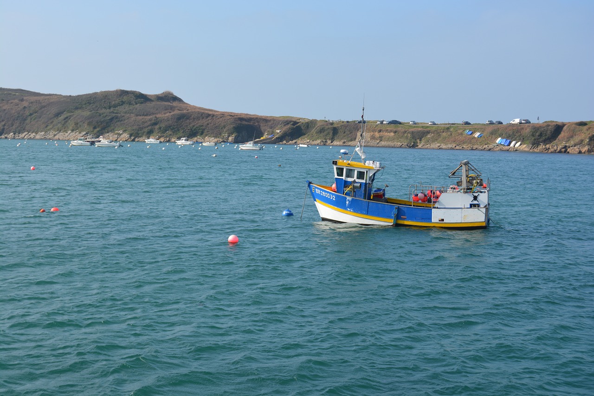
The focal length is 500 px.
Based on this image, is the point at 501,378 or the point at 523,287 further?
the point at 523,287

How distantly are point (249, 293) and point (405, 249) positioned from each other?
11824 mm

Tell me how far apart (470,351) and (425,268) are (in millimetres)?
9621

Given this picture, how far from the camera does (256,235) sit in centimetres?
3123

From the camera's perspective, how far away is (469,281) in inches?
911

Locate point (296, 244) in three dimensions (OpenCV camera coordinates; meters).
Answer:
(-0.04, 2.72, 29.06)

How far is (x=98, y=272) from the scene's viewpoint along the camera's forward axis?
2200 centimetres

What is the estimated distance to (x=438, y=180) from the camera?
70.9 meters

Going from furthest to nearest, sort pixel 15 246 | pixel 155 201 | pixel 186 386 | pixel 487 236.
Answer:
pixel 155 201
pixel 487 236
pixel 15 246
pixel 186 386

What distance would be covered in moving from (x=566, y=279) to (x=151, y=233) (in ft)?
73.7

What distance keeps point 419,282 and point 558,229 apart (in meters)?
19.1

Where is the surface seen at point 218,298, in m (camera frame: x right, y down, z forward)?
(-3.03, 3.88, 19.34)

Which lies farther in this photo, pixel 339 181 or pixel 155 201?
pixel 155 201

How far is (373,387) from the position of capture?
1314cm

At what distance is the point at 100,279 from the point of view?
2109 centimetres

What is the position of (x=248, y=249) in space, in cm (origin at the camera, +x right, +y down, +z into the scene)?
(-262, 283, 2733)

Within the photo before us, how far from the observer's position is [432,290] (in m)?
21.4

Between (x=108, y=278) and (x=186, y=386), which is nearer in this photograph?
(x=186, y=386)

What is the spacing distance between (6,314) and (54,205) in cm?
2399

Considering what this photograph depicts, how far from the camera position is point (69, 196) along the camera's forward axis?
147ft

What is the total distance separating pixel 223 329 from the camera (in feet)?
53.8

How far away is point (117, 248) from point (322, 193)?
14.2m

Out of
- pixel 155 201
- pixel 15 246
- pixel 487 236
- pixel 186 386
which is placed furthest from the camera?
pixel 155 201
